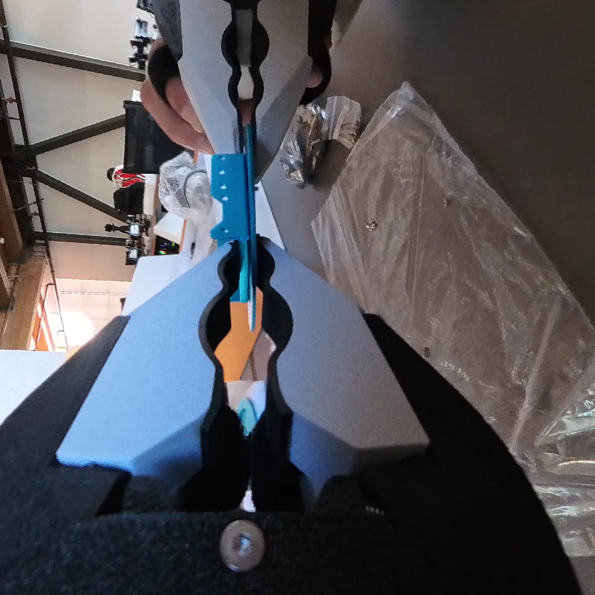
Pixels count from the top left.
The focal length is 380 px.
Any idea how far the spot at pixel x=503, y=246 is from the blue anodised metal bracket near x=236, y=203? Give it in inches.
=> Estimated: 6.3 inches.
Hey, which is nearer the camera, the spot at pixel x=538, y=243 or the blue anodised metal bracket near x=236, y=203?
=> The blue anodised metal bracket near x=236, y=203 is closer.
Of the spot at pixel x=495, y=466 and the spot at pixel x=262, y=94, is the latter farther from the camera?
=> yes
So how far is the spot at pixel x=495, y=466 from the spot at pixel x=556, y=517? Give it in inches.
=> About 6.5 inches apart.
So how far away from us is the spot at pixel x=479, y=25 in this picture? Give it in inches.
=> That's 9.2 inches.
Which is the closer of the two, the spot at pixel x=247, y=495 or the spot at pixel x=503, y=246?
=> It looks like the spot at pixel x=503, y=246 is nearer.
